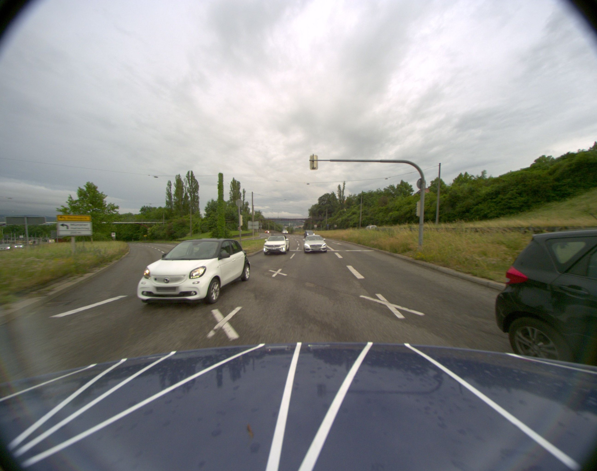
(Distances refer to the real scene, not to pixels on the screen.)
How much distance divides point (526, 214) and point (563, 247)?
32997 millimetres

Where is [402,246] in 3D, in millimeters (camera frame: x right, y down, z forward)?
(6487, 526, 13275)

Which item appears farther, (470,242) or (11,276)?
(470,242)

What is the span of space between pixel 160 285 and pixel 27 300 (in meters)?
4.16

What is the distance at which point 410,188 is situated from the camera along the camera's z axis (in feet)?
262

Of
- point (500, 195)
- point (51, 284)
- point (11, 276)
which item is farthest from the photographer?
point (500, 195)

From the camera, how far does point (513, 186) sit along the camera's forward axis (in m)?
26.8

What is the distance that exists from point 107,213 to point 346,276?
44.2 meters

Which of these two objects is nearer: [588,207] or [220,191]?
[588,207]

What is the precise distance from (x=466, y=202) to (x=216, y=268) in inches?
1541

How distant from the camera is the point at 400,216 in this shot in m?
49.5

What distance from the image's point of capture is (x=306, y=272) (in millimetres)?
9505

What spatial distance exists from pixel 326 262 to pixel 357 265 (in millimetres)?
1951

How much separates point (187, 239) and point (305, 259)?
167ft

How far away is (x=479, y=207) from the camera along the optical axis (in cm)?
2893

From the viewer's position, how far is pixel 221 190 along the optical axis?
34.9 metres

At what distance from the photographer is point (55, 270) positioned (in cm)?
648

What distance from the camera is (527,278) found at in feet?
8.25

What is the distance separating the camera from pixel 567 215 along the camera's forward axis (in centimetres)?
1947

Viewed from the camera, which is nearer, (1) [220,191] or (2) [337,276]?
(2) [337,276]

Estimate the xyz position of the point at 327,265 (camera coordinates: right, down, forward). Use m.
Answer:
(1.51, 1.51, 11.53)

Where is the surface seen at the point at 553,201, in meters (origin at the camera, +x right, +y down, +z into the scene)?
(29.46, -4.18, 24.35)

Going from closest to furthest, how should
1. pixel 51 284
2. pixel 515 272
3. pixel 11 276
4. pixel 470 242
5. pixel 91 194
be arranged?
pixel 515 272 → pixel 11 276 → pixel 51 284 → pixel 470 242 → pixel 91 194
